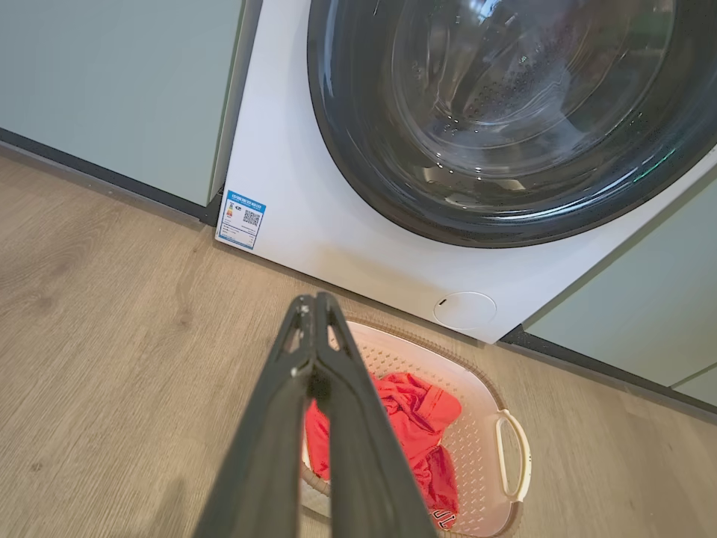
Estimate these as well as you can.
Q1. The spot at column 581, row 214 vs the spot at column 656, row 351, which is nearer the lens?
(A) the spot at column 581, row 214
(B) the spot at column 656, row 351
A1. A

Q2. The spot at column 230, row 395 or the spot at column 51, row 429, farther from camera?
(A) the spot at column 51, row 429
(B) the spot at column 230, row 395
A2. B

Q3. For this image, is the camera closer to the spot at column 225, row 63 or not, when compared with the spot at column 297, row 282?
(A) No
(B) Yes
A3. B

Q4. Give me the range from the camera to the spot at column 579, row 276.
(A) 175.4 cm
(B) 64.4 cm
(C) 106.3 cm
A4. B

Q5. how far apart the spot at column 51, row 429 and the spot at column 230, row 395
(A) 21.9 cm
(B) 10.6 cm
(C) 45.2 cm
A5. A

